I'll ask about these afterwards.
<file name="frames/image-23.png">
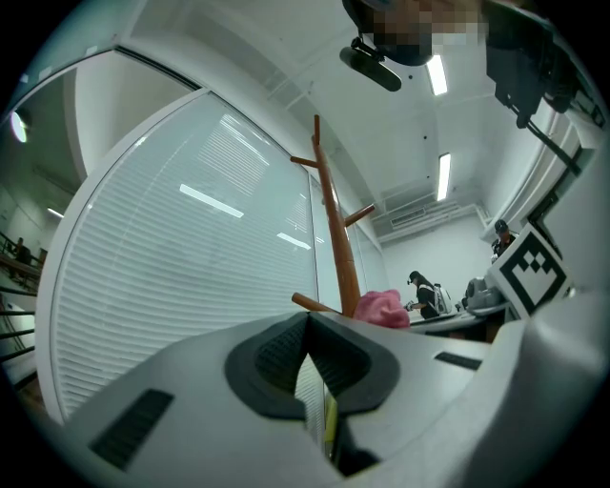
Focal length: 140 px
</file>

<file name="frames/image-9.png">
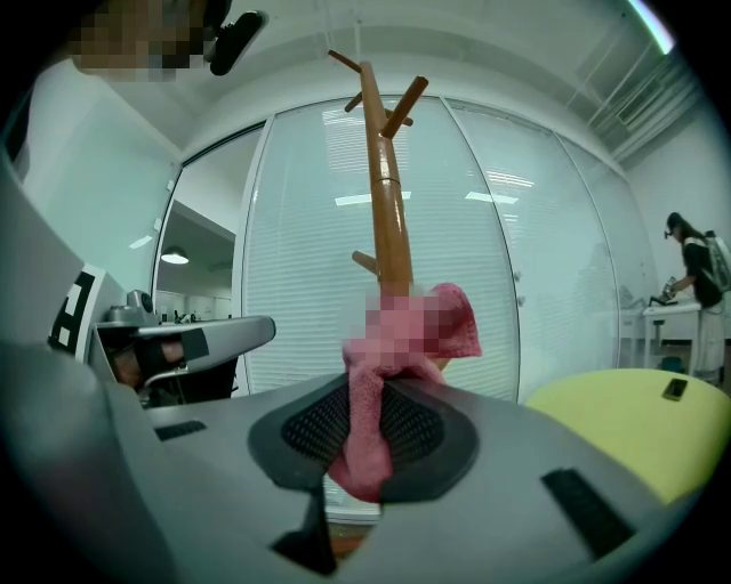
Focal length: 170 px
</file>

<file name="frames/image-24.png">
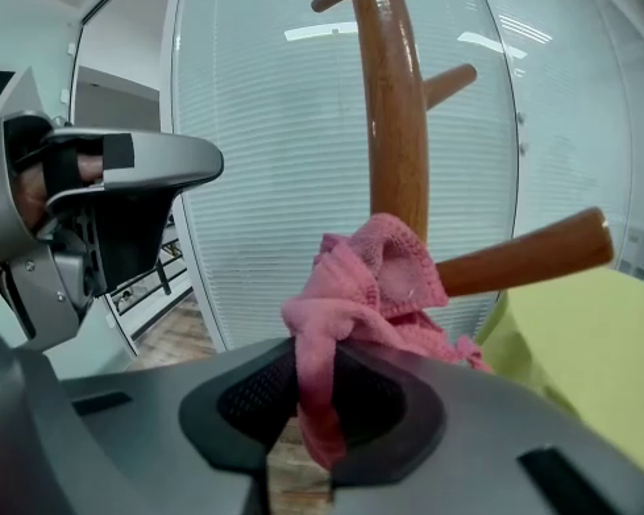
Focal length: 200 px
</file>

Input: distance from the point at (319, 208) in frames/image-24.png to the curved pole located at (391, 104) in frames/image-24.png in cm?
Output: 44.5
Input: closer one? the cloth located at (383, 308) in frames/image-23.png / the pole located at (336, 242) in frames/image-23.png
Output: cloth
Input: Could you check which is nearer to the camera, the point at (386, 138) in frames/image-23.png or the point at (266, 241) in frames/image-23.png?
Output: point at (266, 241) in frames/image-23.png
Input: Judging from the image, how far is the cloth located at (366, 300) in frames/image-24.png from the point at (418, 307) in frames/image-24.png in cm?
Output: 3.1
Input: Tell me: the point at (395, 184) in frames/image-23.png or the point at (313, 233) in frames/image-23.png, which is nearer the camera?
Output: point at (313, 233) in frames/image-23.png
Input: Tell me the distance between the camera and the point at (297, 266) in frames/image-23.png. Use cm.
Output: 76.8
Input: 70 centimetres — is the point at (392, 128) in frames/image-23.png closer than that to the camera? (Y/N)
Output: N
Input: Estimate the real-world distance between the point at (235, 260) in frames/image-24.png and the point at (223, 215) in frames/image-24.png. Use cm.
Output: 15.1
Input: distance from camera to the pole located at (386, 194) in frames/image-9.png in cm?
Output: 14.7
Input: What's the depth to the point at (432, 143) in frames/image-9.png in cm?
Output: 60.8
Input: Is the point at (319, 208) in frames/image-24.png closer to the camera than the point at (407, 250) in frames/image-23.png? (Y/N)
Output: Y
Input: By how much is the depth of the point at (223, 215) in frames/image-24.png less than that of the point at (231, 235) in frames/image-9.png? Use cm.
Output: 121.0
